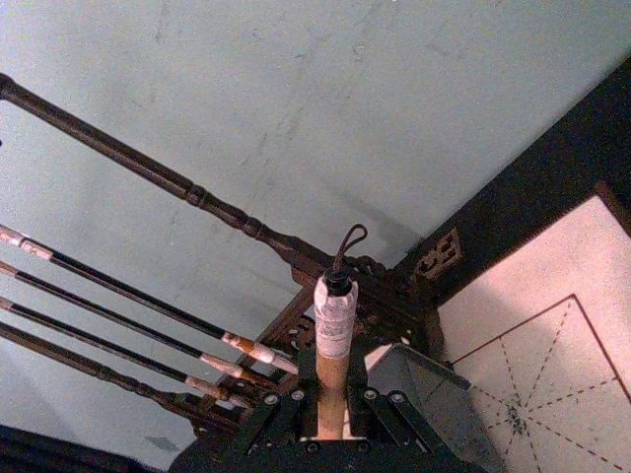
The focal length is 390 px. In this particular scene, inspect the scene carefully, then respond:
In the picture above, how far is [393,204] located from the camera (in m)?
0.37

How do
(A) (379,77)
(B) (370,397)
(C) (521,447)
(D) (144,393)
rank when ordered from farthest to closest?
(D) (144,393), (A) (379,77), (C) (521,447), (B) (370,397)

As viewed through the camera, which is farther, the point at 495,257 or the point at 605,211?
the point at 495,257

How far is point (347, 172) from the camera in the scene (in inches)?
13.91

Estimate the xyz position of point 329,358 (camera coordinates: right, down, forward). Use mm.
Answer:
(6, 46, 148)

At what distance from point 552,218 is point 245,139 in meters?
0.24

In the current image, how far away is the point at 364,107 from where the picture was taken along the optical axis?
1.025ft

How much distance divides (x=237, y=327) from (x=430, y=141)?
1.143ft

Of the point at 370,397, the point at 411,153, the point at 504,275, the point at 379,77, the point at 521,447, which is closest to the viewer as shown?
the point at 370,397

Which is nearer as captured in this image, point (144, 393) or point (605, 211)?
point (605, 211)

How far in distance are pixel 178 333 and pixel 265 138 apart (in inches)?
13.23

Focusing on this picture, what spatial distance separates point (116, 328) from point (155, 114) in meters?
0.35

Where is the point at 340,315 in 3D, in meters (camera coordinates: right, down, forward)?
(0.010, 0.028, 0.137)

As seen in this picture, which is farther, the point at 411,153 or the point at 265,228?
the point at 411,153

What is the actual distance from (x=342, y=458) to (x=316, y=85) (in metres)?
0.27

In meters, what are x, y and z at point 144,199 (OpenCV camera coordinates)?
(-0.174, -0.039, 0.398)

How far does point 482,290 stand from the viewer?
10.85 inches

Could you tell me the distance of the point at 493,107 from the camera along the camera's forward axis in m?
0.30

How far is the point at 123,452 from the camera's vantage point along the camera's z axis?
0.88 m

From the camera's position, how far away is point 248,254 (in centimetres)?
43.4

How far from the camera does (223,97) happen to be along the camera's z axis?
0.32 metres

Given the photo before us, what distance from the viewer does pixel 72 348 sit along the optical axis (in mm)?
605

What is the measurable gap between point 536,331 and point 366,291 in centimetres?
10.5
